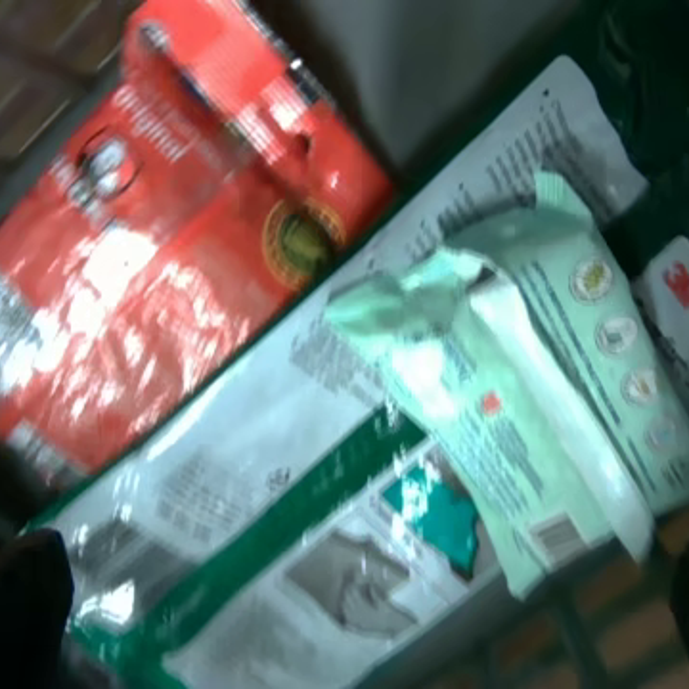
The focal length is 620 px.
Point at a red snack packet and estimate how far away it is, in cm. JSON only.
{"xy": [159, 245], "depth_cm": 17.5}
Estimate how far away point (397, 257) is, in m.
0.18
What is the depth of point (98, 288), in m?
0.18
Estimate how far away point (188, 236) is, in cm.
17.5
